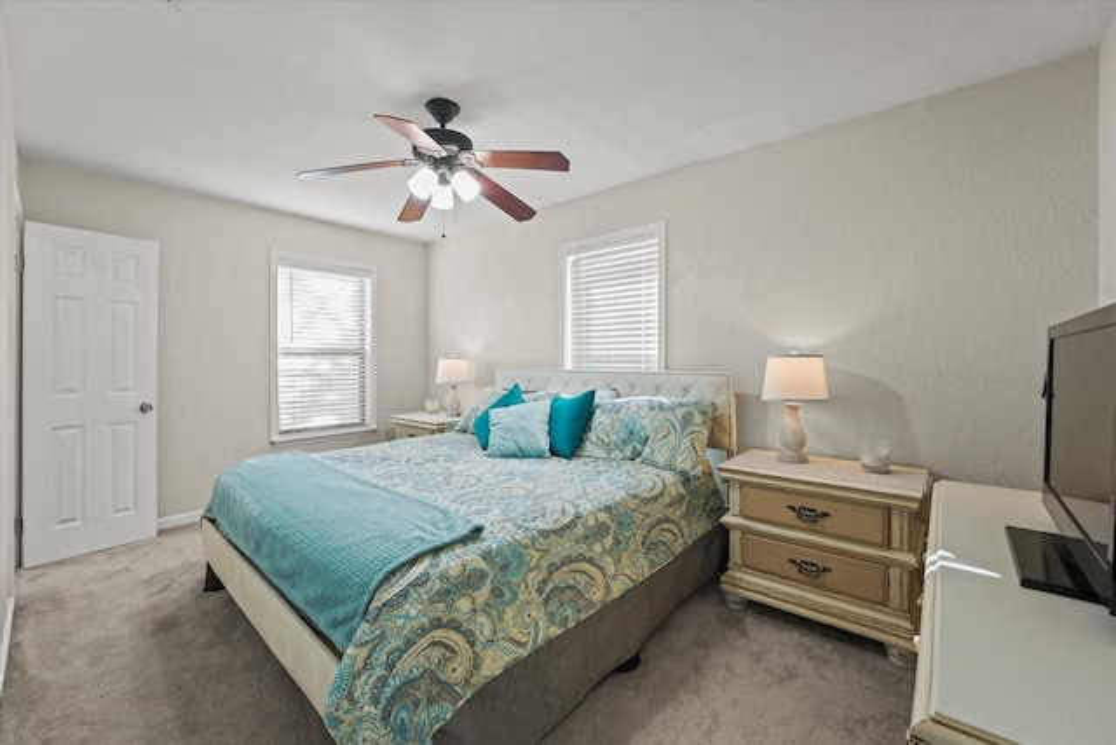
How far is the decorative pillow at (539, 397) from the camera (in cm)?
350.5
